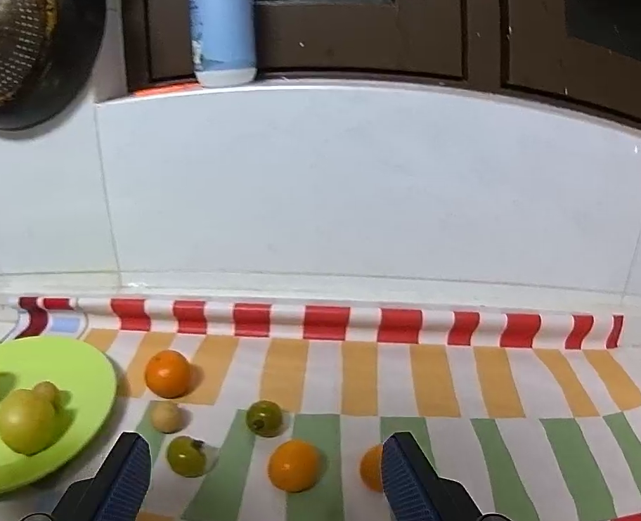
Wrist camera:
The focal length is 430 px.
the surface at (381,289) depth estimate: 43.5cm
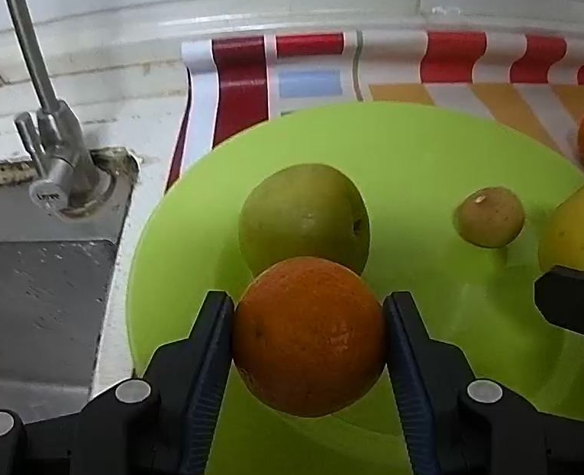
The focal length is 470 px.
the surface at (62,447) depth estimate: 7.2cm
